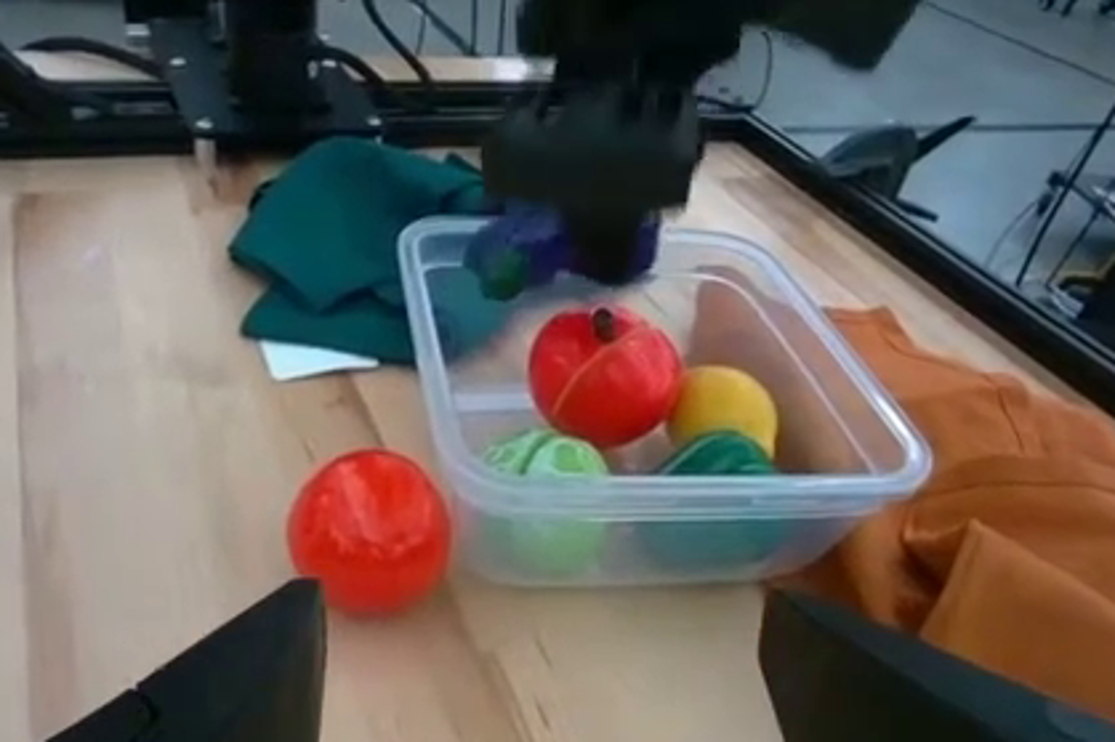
Please work out how wide the round red toy tomato at pixel (x=365, y=522) is. about 2.0 in
From the camera's point of view, is the orange cloth or the ball at pixel (x=719, y=400) farther away? the ball
Could you estimate how far the tupperware is from the camera? about 11.3 in
